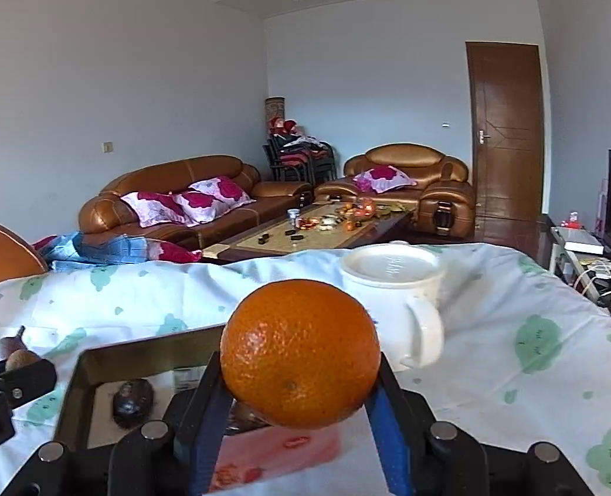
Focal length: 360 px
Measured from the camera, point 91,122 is 249.4cm away.
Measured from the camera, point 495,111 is 355.0cm away.
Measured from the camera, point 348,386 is 9.4cm away.
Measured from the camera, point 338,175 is 447.9cm away.
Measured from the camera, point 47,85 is 205.6cm away.
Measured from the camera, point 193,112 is 349.4cm away.
